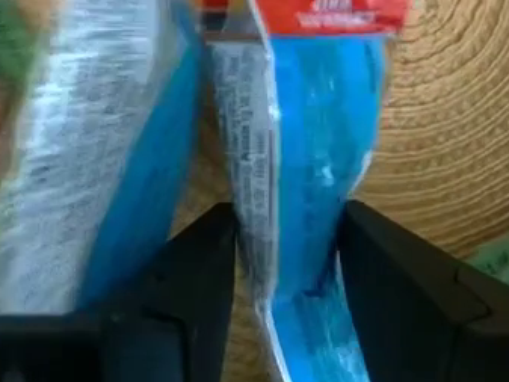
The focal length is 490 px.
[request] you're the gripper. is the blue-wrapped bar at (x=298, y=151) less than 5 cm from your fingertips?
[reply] Yes
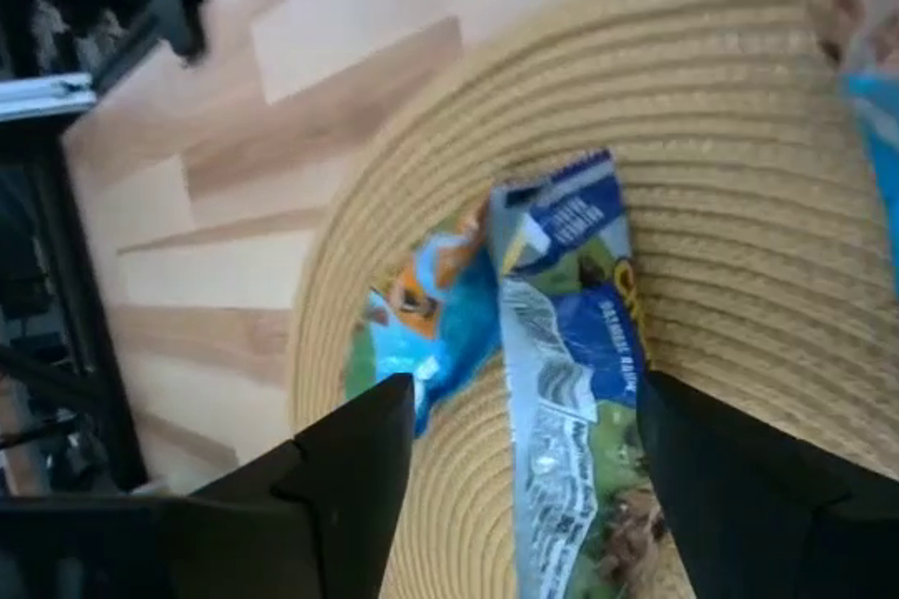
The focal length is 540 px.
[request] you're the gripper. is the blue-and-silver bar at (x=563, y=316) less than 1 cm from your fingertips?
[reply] No
